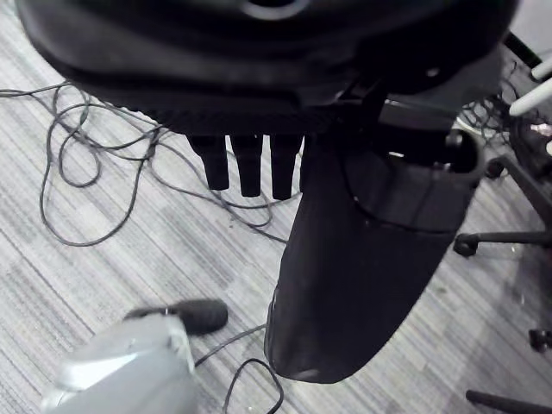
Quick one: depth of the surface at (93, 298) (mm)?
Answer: 526
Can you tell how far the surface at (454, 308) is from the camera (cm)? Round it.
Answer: 75
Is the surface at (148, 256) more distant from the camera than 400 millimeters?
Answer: Yes.
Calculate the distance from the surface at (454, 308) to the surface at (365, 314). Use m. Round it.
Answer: 0.85
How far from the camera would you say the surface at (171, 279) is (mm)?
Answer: 573
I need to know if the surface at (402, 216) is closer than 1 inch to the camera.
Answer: No.
